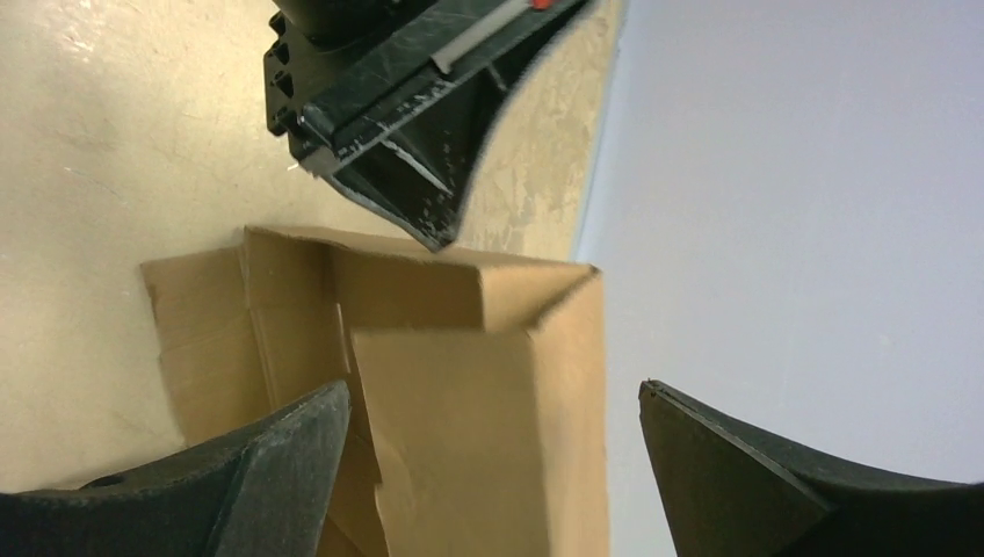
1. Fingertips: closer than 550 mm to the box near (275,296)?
yes
